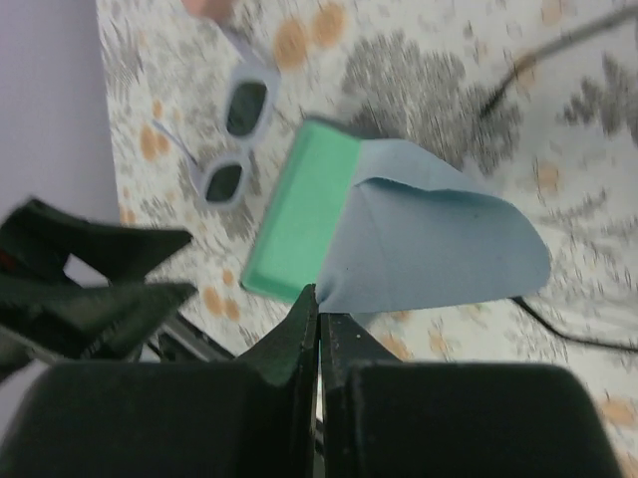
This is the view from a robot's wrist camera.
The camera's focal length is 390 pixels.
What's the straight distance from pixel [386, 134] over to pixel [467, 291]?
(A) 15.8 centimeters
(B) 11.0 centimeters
(A) 15.8 centimeters
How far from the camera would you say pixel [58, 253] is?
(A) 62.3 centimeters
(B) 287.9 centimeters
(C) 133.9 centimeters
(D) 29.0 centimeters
(D) 29.0 centimeters
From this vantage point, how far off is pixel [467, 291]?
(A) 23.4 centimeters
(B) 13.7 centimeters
(B) 13.7 centimeters
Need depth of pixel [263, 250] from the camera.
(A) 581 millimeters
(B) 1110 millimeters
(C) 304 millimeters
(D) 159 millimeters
(C) 304 millimeters
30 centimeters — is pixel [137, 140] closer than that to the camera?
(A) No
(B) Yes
(A) No
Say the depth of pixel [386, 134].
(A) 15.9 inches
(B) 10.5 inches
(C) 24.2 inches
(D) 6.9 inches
(B) 10.5 inches
